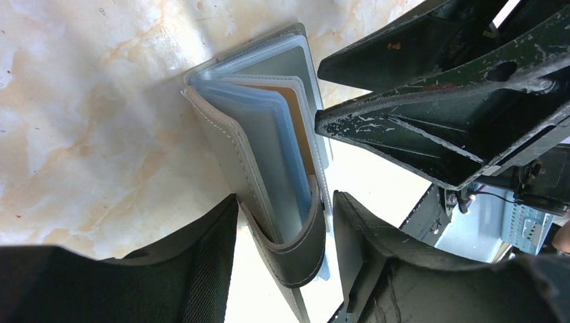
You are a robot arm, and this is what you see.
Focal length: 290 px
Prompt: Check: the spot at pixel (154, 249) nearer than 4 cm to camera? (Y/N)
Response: N

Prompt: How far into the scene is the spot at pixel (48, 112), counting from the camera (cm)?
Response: about 11.1 cm

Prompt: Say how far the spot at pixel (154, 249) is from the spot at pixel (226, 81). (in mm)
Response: about 87 mm

